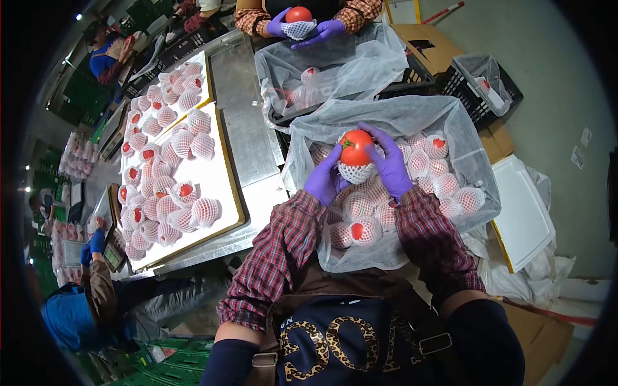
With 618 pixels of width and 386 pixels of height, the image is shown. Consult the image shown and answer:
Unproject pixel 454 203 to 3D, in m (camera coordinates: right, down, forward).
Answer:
(0.345, 0.018, 0.433)

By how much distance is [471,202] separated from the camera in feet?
1.36

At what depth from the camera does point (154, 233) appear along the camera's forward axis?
477 mm

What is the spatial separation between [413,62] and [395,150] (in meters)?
0.40

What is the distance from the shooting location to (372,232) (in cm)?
50.0

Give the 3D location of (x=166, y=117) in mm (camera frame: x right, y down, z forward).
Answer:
(-632, -323, 570)

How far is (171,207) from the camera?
48.2 centimetres

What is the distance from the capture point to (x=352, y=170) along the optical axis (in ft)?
1.16

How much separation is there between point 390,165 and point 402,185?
0.155 feet

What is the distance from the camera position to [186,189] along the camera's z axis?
48.1 cm

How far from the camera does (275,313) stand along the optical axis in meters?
0.24

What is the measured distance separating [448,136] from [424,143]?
0.327 feet

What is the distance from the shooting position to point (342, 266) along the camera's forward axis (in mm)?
364

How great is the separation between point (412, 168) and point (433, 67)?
0.85 metres

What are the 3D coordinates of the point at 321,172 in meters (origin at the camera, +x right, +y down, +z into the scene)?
(0.000, -0.043, 0.348)

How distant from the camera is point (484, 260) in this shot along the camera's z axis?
3.642ft

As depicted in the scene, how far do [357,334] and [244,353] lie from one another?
0.14 m
